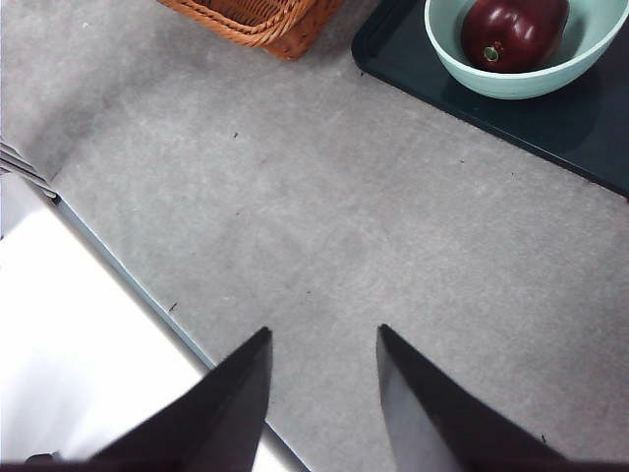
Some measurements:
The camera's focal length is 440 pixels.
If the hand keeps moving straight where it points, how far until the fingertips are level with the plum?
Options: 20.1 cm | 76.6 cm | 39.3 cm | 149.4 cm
20.1 cm
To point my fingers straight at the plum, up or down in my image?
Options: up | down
up
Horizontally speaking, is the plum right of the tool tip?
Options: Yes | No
Yes
